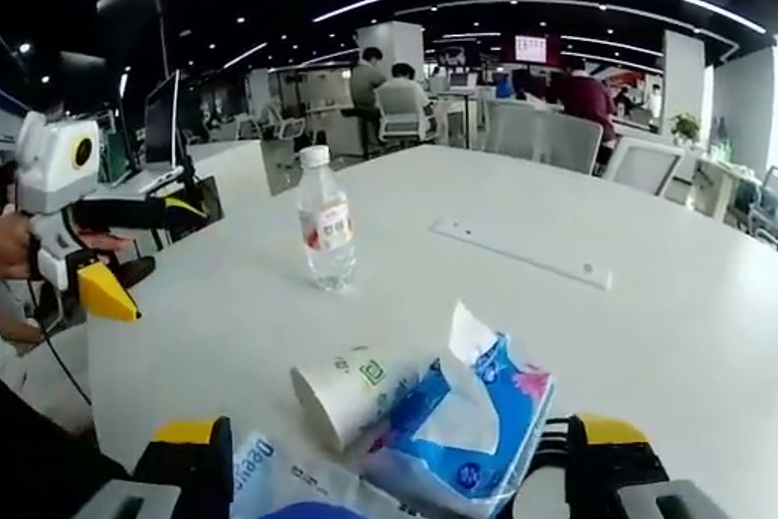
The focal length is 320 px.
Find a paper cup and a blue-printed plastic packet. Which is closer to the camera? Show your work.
Paper cup: at (346, 393), depth: about 20.9 cm
Blue-printed plastic packet: at (457, 445), depth: about 16.1 cm
Depths: 16.1 < 20.9
Closer to the camera: blue-printed plastic packet
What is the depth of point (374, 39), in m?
4.28
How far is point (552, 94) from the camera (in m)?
2.27
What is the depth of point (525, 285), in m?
0.39
